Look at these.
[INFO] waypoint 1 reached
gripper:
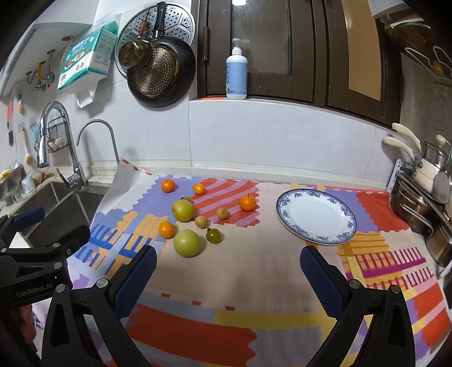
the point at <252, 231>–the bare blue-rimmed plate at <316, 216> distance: 175 mm
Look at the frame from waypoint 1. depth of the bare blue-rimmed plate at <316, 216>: 389 mm
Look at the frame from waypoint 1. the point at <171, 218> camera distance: 384 mm
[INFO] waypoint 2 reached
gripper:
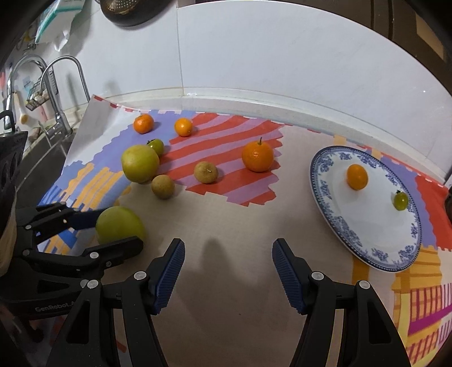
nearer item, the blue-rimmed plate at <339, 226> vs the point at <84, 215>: The point at <84, 215>
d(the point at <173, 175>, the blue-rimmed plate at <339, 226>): 205 mm
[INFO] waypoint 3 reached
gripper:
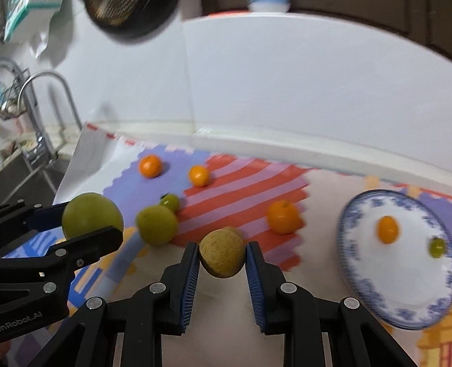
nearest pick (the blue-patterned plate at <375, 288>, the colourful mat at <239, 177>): The blue-patterned plate
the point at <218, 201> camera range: 297 mm
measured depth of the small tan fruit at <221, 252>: 98 mm
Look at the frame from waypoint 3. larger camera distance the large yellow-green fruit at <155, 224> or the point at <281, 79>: The point at <281, 79>
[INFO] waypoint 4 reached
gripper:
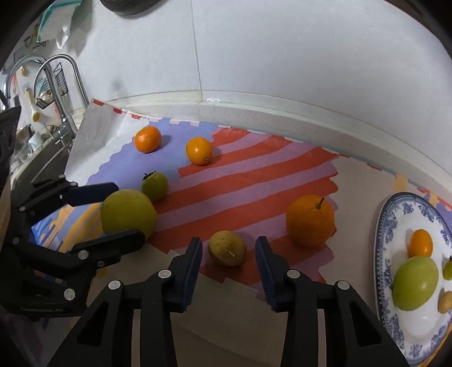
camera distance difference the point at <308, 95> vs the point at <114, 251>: 85 mm
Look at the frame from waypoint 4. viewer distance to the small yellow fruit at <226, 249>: 111 mm
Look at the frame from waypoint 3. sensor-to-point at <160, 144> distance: 413 mm
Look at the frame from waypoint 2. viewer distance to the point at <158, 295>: 66 mm
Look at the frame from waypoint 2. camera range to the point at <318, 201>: 172 mm
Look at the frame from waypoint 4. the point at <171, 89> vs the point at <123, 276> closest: The point at <123, 276>
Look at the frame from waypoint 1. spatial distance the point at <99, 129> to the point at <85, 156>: 189 mm
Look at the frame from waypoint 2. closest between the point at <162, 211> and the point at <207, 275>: The point at <207, 275>
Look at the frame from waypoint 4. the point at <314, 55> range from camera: 132 mm
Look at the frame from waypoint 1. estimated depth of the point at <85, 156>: 578 mm
